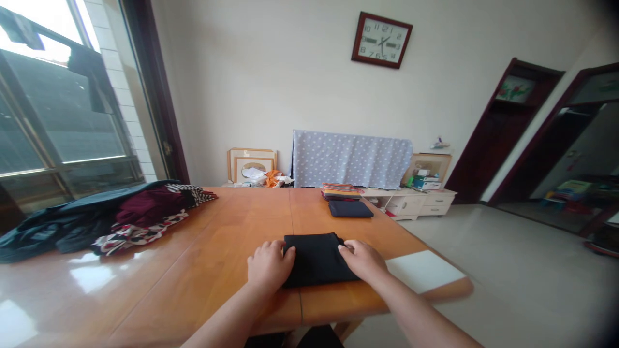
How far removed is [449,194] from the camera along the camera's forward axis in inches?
80.23

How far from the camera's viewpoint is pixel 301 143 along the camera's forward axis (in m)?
1.411

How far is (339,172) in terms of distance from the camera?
163.6cm

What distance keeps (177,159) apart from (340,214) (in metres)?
1.546

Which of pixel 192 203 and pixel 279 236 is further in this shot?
pixel 192 203

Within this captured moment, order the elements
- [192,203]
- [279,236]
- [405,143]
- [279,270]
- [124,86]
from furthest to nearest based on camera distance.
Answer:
[405,143] → [124,86] → [192,203] → [279,236] → [279,270]

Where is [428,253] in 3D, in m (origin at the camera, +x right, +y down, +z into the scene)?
(0.356, 0.304, 0.469)

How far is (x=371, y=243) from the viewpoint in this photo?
51.2 centimetres

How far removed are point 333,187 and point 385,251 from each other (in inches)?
17.72

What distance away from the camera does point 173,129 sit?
1247mm

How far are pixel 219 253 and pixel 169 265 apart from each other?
109 mm

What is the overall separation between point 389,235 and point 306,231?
299 mm

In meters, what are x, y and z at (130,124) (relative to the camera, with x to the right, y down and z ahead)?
(-1.368, -0.545, 1.176)

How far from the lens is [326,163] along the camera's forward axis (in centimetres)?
158.1

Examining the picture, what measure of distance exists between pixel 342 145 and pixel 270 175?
81.4 centimetres

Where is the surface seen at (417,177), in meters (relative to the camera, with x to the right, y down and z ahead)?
(1.468, -0.015, 2.138)

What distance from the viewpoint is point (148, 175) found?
1.404m

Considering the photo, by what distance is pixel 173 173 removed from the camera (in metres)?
1.381

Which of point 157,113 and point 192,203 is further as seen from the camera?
point 157,113

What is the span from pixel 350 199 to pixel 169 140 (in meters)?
1.520

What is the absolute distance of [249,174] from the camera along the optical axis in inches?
64.50

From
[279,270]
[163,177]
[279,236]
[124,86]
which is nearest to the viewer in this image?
[279,270]
